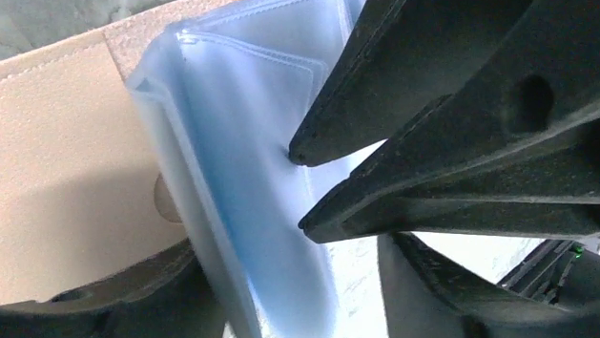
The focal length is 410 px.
The side offset from the fingertips to the beige wallet works out to 7 cm left.
